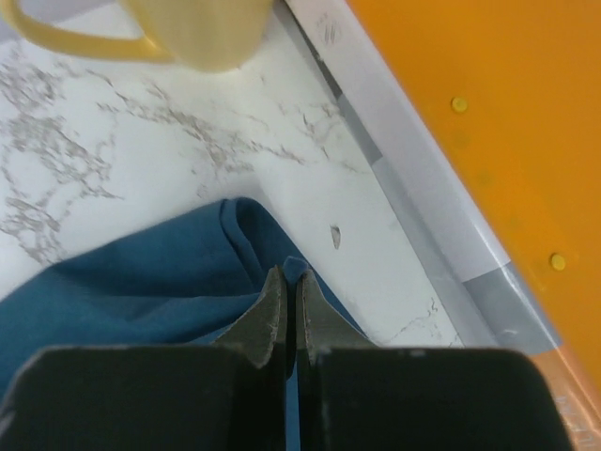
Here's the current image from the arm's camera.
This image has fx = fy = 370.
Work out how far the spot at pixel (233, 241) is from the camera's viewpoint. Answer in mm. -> Approximately 189 mm.
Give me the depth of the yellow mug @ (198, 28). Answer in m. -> 0.16 m or so.
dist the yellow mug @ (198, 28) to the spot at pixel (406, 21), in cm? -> Roughly 10 cm in a straight line.
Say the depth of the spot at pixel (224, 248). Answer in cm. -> Estimated at 19 cm.
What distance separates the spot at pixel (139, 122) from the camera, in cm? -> Looks like 20 cm.
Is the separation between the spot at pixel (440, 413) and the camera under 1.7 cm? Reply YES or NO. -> NO
